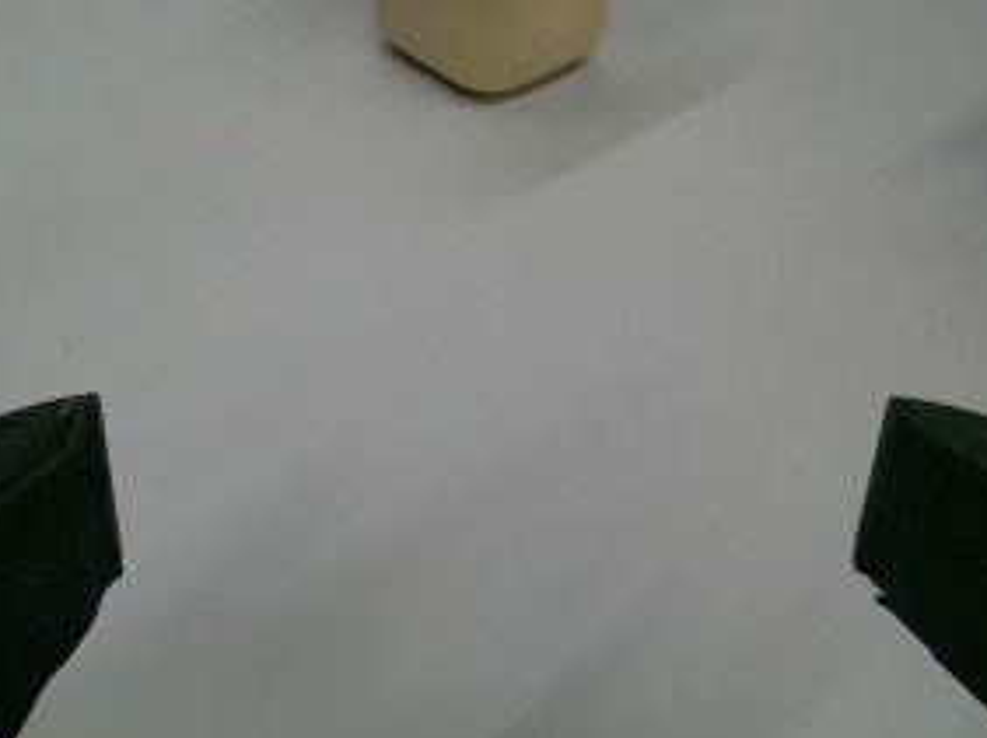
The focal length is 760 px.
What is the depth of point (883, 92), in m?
0.34
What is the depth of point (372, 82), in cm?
32.2
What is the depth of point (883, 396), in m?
0.23
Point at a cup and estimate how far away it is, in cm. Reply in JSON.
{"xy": [495, 40], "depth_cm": 29.1}
